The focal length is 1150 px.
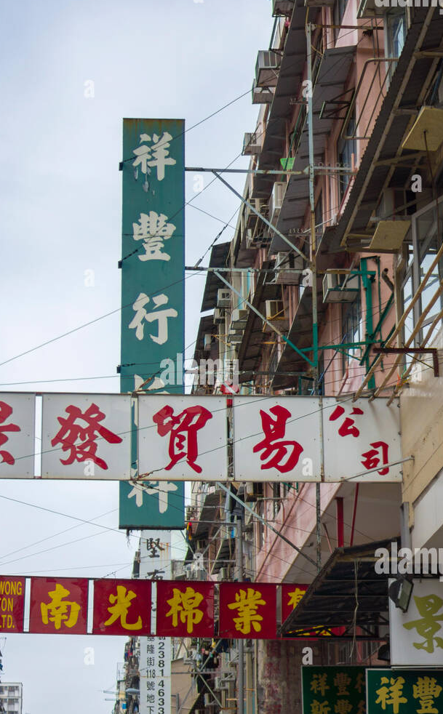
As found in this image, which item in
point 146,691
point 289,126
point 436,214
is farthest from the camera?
point 146,691

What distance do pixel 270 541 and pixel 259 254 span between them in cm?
759

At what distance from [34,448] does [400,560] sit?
394 centimetres

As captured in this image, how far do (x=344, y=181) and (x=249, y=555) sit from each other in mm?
14581

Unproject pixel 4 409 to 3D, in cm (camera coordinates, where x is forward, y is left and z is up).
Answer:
(1212, 230, -56)

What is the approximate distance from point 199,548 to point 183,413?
108 ft

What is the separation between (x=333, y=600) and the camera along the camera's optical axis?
1384 centimetres

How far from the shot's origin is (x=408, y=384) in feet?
37.6

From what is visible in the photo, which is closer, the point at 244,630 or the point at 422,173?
the point at 422,173

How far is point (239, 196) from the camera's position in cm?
1758

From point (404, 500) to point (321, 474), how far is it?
0.93 meters

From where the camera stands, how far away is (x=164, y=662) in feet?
128

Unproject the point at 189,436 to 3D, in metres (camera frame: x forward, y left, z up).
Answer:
(12.09, 0.34, -0.84)

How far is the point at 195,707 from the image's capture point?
38728mm

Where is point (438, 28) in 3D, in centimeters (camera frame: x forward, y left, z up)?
(949, -176, 265)

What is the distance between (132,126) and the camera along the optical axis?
59.6 ft

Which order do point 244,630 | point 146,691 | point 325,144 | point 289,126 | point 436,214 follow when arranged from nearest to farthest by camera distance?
point 436,214 < point 244,630 < point 325,144 < point 289,126 < point 146,691

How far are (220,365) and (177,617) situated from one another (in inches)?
853

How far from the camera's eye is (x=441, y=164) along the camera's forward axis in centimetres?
1115

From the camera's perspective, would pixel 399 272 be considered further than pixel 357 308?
No

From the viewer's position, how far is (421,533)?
10.6m

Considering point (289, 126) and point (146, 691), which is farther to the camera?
point (146, 691)

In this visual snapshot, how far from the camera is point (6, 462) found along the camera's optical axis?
12.0 metres
